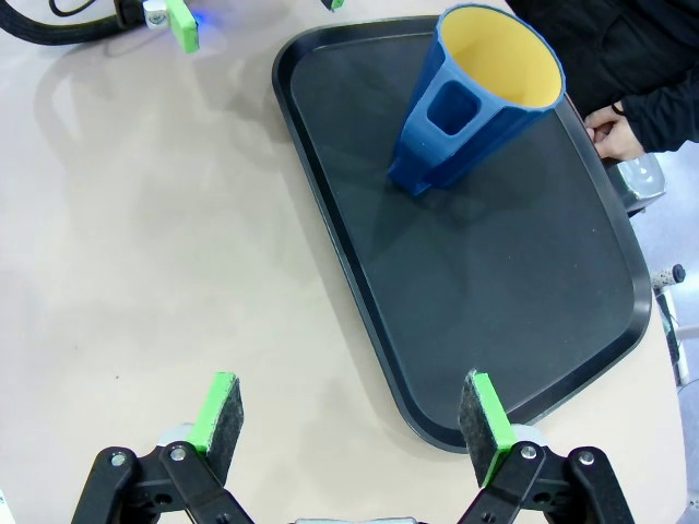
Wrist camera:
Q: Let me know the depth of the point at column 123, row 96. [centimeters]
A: In camera coordinates, the point at column 123, row 96 has a depth of 25.9 cm.
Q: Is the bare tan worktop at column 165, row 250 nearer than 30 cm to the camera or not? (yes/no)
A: Yes.
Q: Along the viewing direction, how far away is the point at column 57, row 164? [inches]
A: In this image, the depth of the point at column 57, row 164 is roughly 9.4 in.
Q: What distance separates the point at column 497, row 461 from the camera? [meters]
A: The point at column 497, row 461 sits 0.092 m from the camera.
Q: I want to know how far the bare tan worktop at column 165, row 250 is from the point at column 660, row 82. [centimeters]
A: Between the bare tan worktop at column 165, row 250 and the point at column 660, row 82, the distance is 55.5 cm.
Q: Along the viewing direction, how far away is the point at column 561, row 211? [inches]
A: The camera sees the point at column 561, row 211 at a depth of 11.7 in.
